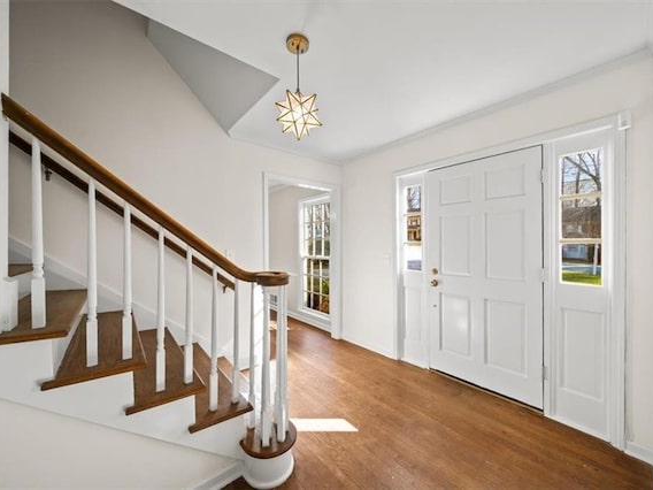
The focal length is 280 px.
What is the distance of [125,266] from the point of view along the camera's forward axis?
1.19 m

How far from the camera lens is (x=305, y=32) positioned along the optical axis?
1.51 meters

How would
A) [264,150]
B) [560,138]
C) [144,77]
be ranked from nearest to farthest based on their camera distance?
[560,138] < [144,77] < [264,150]

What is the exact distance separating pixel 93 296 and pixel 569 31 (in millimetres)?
2634

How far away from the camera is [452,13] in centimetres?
137

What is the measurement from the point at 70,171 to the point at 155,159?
1.87 feet

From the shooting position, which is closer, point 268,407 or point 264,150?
point 268,407

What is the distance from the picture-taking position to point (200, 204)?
2580 mm

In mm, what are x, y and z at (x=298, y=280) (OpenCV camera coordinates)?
(-484, 607, 4795)

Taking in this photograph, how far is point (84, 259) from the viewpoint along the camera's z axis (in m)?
2.05

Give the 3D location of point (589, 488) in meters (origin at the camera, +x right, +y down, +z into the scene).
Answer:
(1.36, 1.26, 1.43)

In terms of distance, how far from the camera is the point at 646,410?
5.22 ft

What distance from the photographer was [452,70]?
1791 mm

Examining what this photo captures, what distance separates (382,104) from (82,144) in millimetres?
2280

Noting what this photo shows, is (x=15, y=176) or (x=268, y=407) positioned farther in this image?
(x=15, y=176)

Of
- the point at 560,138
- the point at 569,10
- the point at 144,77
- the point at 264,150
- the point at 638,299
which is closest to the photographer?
the point at 569,10

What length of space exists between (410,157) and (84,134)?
2.77m

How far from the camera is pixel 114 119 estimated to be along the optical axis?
217 cm

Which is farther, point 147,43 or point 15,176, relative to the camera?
point 147,43

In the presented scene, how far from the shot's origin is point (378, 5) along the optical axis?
134 centimetres

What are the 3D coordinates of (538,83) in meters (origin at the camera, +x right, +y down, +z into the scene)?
(1.46, -1.11, 1.90)

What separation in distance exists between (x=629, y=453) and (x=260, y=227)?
3141 millimetres

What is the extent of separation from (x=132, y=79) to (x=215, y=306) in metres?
2.08
